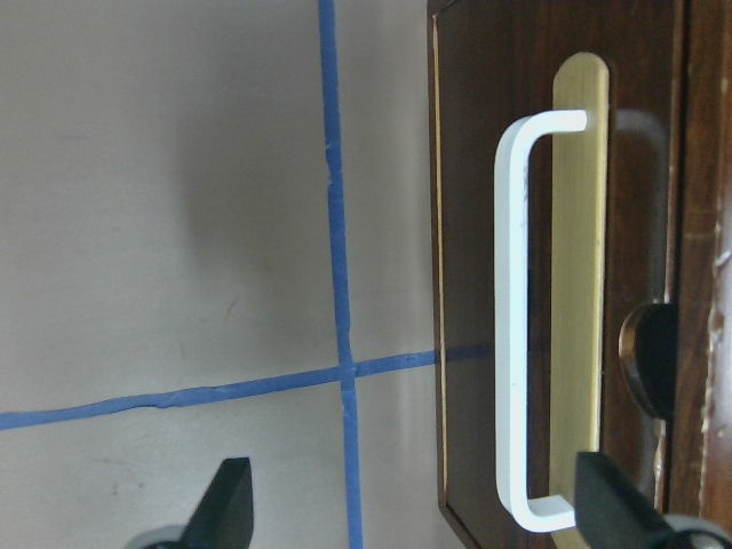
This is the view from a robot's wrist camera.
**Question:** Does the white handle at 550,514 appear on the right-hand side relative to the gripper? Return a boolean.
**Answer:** True

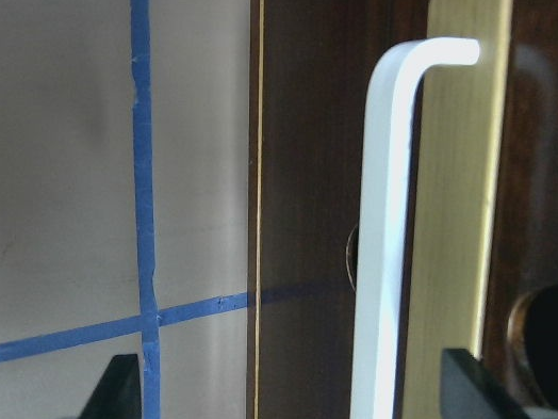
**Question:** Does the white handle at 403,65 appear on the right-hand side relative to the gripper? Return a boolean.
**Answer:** True

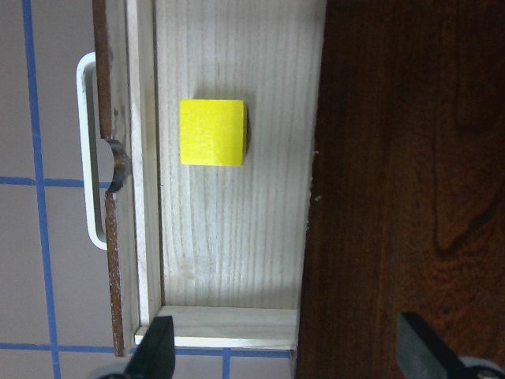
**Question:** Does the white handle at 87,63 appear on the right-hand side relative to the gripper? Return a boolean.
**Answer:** False

